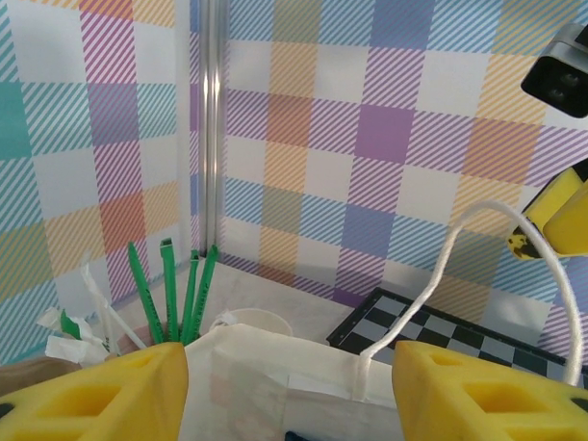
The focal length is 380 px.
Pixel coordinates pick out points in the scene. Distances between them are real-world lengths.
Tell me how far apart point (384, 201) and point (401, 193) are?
0.112ft

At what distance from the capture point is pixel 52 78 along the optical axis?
0.467 meters

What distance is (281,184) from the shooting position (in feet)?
2.449

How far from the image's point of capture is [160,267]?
0.733 m

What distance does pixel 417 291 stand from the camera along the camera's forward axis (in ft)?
2.248

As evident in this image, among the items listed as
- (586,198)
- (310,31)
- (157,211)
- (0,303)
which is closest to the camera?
(586,198)

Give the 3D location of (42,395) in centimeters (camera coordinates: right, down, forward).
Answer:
(-4.4, 3.1, 6.5)

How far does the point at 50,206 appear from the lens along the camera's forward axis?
1.646 feet

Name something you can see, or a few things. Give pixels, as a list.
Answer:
- white cord handle [483,205]

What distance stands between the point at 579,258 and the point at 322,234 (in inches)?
16.08

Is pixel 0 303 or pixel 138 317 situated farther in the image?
pixel 138 317

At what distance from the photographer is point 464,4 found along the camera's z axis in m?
0.533

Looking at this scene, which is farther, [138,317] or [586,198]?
[138,317]

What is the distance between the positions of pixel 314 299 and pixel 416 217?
230 mm

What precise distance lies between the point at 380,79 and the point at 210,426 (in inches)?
22.64

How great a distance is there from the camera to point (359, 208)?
692mm

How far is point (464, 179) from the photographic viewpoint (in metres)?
0.602

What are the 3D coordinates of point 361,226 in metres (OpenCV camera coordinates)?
(0.124, 0.011, 0.700)
